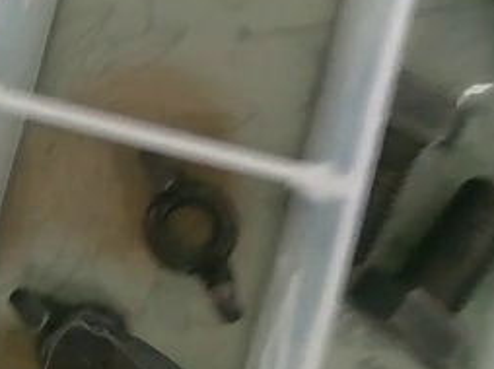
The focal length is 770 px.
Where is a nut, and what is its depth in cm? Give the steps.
Location: (187, 230)
Endpoints: (182, 273), (234, 213)
Size in pixels = √((234 − 182)² + (273 − 213)²) = 79 px
Actual size ≈ 1.8 cm
Depth = focal length × actual size ÷ size in pixels = 770 × 1.8 ÷ 79 = 17.5 cm
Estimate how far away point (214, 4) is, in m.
0.18
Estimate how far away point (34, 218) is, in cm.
17.8
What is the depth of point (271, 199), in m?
0.18
